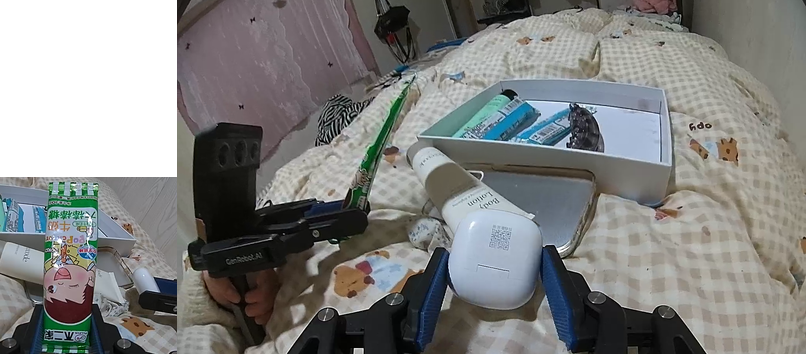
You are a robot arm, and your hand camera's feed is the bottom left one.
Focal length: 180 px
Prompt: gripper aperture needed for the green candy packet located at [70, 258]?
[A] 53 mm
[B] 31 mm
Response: [B] 31 mm

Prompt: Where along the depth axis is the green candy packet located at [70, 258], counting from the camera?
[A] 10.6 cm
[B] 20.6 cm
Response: [A] 10.6 cm

